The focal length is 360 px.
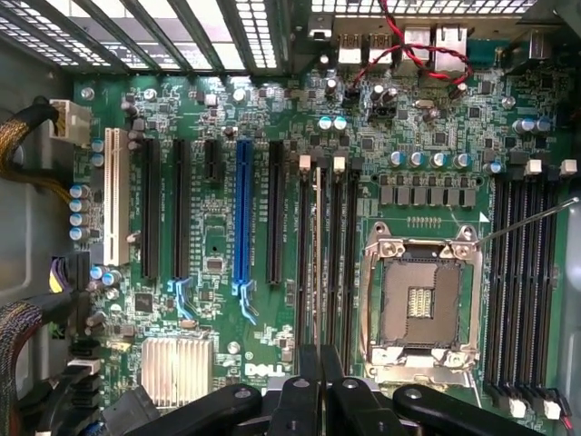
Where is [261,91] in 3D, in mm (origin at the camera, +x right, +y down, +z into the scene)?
(-18, -84, 229)

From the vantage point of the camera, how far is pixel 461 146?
226 millimetres

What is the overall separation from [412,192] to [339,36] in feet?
0.34

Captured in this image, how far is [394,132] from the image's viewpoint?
8.95 inches

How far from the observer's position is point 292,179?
0.23 metres

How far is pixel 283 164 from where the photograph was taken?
0.752 ft

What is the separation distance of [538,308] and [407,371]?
0.09 meters

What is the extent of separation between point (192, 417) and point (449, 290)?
0.19 m

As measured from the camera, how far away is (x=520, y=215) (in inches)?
8.75

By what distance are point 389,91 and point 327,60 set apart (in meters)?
0.04

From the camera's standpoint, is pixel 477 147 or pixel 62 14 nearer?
pixel 62 14

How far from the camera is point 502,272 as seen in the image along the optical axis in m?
0.23

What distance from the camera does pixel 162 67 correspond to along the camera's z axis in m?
0.22

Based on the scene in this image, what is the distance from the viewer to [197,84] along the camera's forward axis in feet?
0.76

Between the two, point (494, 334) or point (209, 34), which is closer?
point (209, 34)

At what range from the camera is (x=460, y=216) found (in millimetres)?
228

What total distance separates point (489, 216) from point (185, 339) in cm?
21.3

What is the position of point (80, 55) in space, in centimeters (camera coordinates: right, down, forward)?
(-12.1, -9.6, 20.4)

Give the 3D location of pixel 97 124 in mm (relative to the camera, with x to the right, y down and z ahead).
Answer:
(-126, -64, 233)

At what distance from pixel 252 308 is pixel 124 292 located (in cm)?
8.7

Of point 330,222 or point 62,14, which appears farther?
point 330,222
